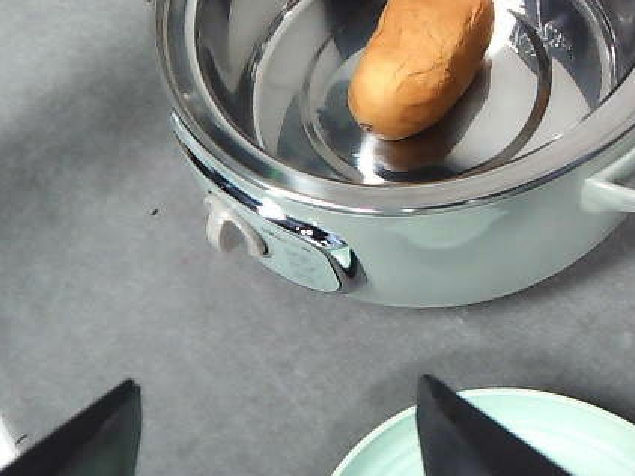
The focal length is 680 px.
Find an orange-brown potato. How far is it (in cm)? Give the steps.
Pixel: (422, 59)
Edges: (377, 30), (472, 78)
Apparent size = sqrt((472 - 377)**2 + (78 - 30)**2) = 106 px
Actual size ~ 5.4 cm
Distance = focal length * actual size / apparent size = 680 * 5.4 / 106 = 34.6 cm
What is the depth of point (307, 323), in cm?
38.9
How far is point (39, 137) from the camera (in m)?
0.49
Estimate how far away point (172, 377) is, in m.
0.40
